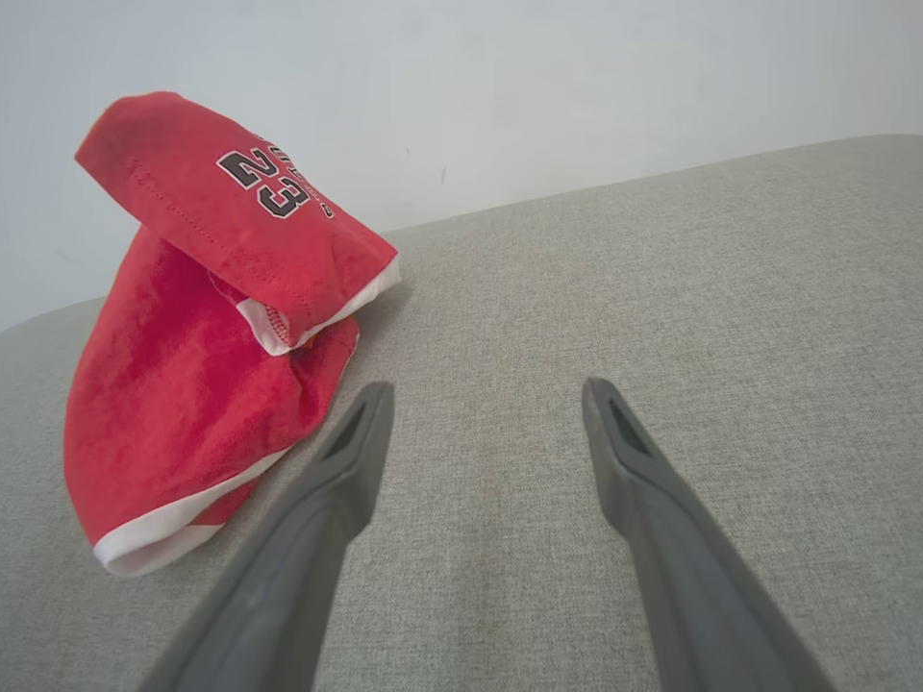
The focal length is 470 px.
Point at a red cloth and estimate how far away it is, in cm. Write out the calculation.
Location: (249, 270)
Edge pixels: (78, 515), (273, 147)
Apparent size = √((273 − 78)² + (515 − 147)²) = 416 px
Physical size ≈ 19.3 cm
Depth = focal length × physical size ÷ apparent size = 470 × 19.3 ÷ 416 = 21.8 cm
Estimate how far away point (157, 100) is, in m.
0.198
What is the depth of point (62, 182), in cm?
60.4
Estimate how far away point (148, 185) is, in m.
0.193
